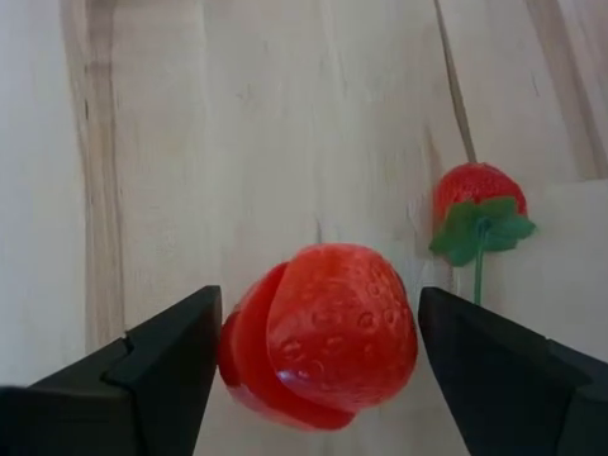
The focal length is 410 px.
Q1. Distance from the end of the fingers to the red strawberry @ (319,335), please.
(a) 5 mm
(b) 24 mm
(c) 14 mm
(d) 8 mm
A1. b

